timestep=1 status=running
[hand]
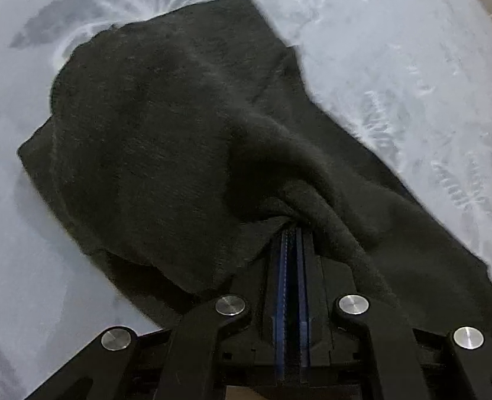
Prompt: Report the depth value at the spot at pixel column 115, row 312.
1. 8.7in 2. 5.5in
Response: 2. 5.5in

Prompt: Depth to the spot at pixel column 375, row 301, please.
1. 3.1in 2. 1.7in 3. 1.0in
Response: 1. 3.1in

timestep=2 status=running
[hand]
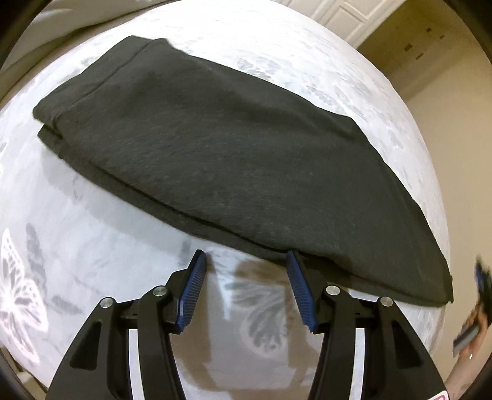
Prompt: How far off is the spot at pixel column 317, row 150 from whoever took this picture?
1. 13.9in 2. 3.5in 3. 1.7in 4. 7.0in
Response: 4. 7.0in

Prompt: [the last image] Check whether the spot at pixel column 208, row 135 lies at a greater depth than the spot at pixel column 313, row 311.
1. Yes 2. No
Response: 1. Yes

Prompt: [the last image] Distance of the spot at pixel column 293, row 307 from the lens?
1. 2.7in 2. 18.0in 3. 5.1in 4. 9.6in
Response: 3. 5.1in

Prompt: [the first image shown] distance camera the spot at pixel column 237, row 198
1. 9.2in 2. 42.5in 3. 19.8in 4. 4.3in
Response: 4. 4.3in

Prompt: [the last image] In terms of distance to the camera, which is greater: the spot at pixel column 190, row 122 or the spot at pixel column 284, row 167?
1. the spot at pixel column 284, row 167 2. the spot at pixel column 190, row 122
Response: 1. the spot at pixel column 284, row 167

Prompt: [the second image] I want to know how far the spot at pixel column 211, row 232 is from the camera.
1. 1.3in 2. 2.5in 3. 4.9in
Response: 3. 4.9in

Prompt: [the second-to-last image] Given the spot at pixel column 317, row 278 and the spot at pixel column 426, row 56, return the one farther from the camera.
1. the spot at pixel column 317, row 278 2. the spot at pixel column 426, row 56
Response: 2. the spot at pixel column 426, row 56

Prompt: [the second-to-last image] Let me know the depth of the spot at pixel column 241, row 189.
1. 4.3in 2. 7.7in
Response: 1. 4.3in

